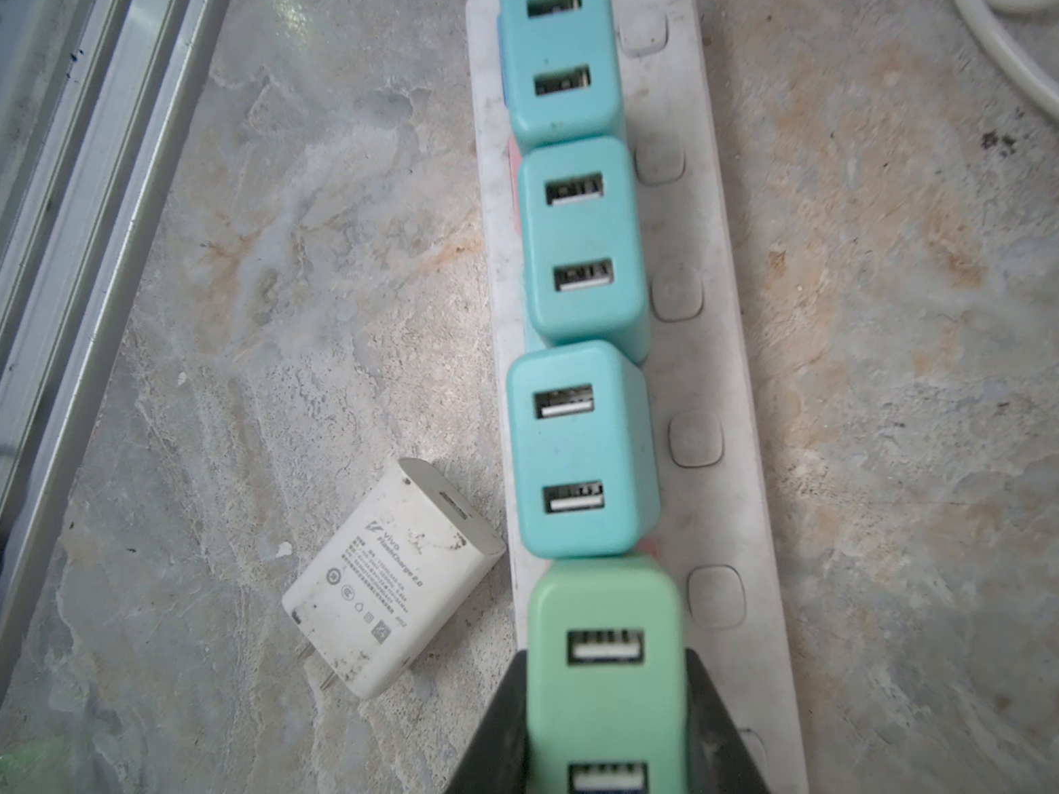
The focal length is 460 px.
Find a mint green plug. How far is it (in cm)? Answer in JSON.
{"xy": [604, 670], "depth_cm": 7.4}
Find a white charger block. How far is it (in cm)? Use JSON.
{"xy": [396, 579], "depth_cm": 15.0}
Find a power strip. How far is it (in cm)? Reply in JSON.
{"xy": [735, 514], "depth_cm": 13.9}
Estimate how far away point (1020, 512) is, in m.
0.157
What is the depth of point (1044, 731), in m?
0.150
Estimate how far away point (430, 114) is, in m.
0.197
